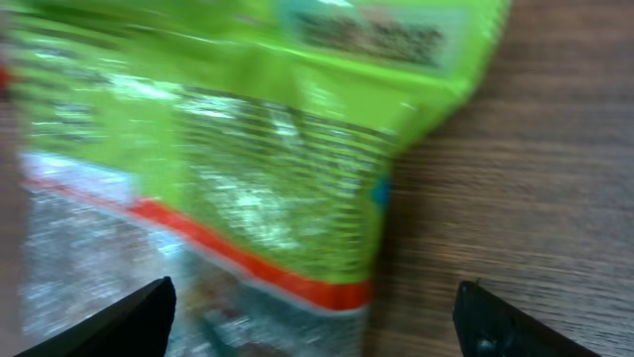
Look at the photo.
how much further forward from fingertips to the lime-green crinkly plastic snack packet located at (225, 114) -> Looks like 0.015 m.
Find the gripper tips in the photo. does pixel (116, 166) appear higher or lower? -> In the photo, pixel (116, 166) appears higher than the gripper tips.
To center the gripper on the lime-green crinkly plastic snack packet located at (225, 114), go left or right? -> Easy: left.
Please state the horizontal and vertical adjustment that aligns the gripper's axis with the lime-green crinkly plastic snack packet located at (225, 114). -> Go 0.024 m to the left and 0.050 m up.
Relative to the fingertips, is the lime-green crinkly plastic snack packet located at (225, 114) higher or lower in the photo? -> In the photo, the lime-green crinkly plastic snack packet located at (225, 114) appears higher than the fingertips.
